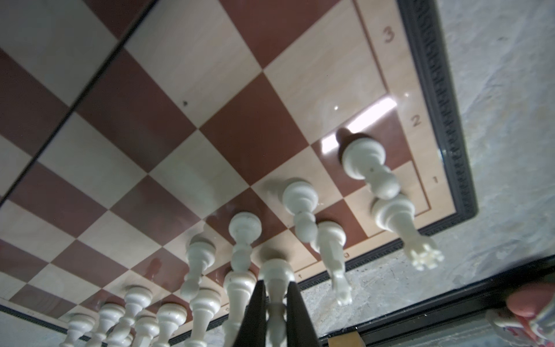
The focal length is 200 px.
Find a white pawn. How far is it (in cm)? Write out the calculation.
Position in the image: (363, 158)
Edge pixels: (355, 140), (381, 198)
Apparent span = √((381 - 355)² + (198 - 140)²) = 64 px
Physical span ≈ 2.3 cm
Depth = focal length · physical span / apparent span = 200 · 2.3 / 64 = 7.2 cm
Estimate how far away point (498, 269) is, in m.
0.145
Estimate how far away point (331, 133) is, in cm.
7.5
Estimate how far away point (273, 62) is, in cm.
6.3
